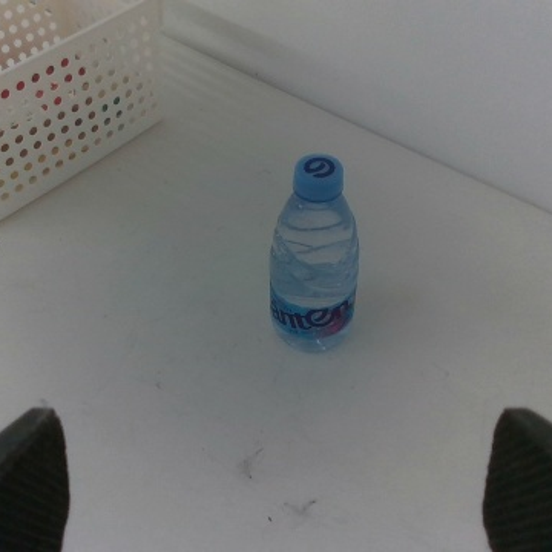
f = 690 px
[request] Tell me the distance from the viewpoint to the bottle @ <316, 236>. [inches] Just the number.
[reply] 17.7
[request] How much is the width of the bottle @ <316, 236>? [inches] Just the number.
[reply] 2.3
